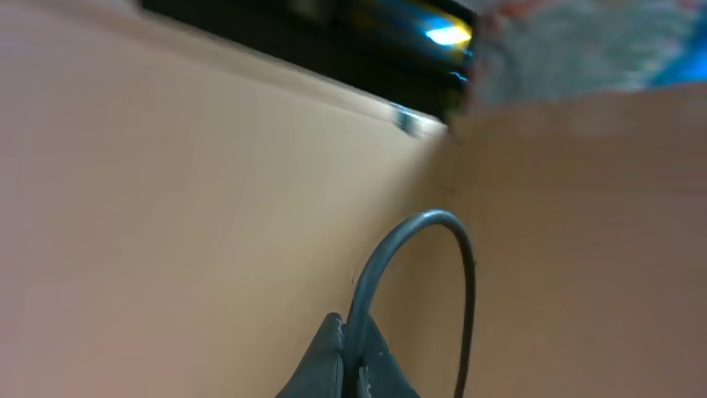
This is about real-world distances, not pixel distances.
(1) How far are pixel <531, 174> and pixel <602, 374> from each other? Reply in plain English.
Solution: Between pixel <531, 174> and pixel <602, 374>, the distance is 324 mm.
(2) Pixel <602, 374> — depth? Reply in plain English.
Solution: In this image, the depth of pixel <602, 374> is roughly 505 mm.
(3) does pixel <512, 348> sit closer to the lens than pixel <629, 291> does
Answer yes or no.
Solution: no
